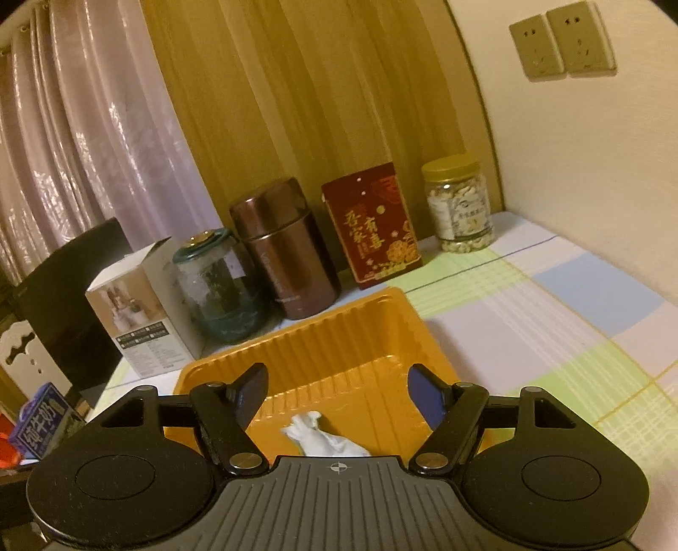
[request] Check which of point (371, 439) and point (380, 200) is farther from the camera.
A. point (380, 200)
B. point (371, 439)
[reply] A
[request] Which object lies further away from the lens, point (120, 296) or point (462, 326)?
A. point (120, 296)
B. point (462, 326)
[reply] A
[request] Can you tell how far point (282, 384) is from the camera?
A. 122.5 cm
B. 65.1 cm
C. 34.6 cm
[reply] C
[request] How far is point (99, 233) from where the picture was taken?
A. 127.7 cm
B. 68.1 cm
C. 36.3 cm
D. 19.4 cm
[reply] B
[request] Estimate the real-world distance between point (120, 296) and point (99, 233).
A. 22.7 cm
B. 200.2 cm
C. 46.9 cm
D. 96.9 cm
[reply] C
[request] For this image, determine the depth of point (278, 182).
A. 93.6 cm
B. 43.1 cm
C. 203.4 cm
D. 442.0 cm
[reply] B
